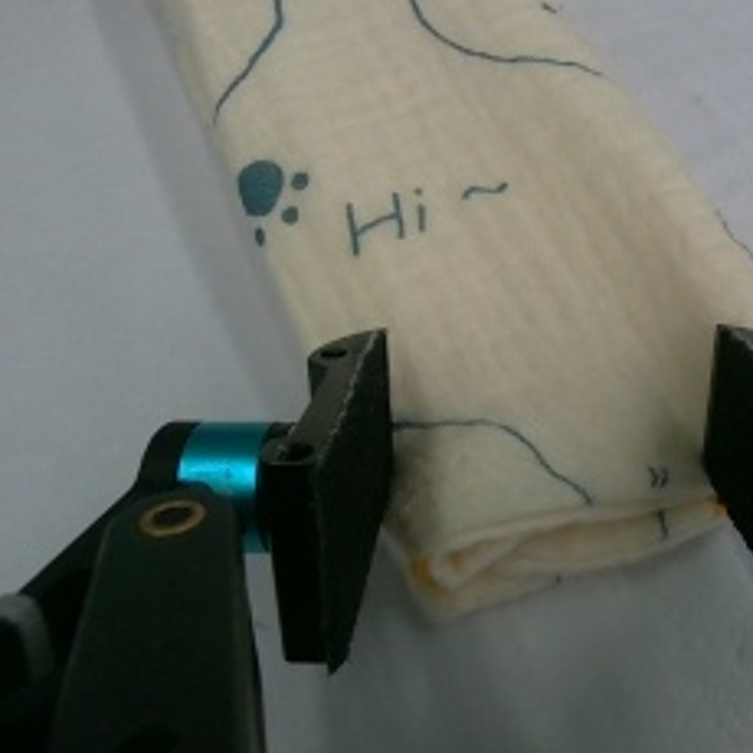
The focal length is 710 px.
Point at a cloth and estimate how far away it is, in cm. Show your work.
Pixel: (476, 214)
Opposite edges: (291, 312), (661, 145)
Span in the image = sqrt((661 - 291)**2 + (312 - 145)**2) = 406 px
True span ~ 6.5 cm
Depth = focal length * true span / span in the image = 710 * 6.5 / 406 = 11.4 cm
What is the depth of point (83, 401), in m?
0.121
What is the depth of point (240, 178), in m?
0.129
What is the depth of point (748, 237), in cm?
13.3
